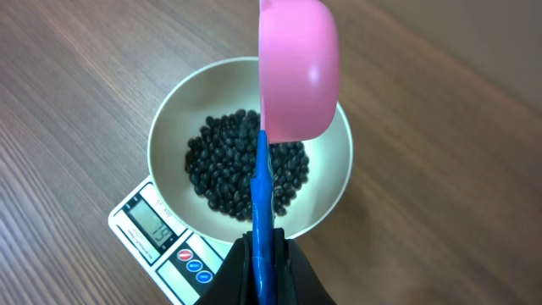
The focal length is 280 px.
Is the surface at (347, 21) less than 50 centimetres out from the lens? yes
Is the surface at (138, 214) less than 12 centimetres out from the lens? no
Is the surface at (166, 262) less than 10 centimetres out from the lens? no
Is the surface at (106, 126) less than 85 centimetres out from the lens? yes
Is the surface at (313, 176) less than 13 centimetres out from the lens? no
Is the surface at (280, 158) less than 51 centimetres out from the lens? yes
